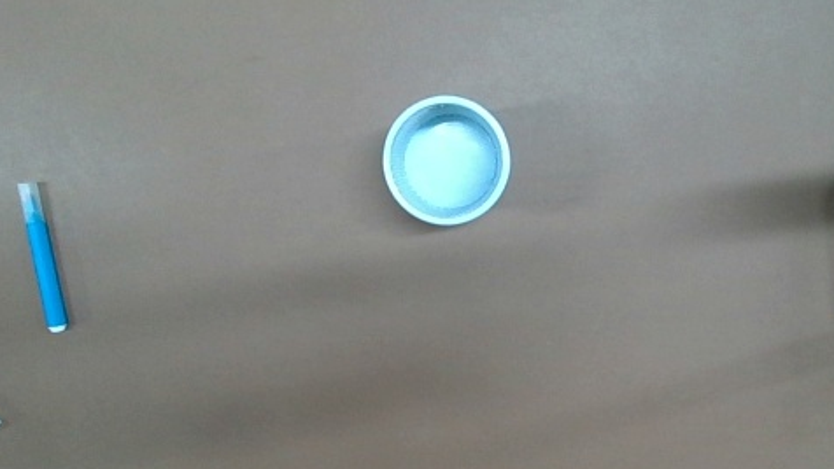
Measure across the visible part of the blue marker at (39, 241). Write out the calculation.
True size ≈ 13.1 cm
Endpoints: (28, 182), (58, 331)
Apparent size = √((58 - 28)² + (331 - 182)²) = 152 px
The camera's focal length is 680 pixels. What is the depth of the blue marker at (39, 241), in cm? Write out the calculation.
Depth = focal length · true size / apparent size = 680 · 13.1 / 152 = 58.6 cm
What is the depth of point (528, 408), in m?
0.626
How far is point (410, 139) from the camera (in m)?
0.546
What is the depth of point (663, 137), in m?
0.566
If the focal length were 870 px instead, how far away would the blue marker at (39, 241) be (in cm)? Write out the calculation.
Depth = focal length · true size / apparent size = 870 · 13.1 / 152 = 75.0 cm
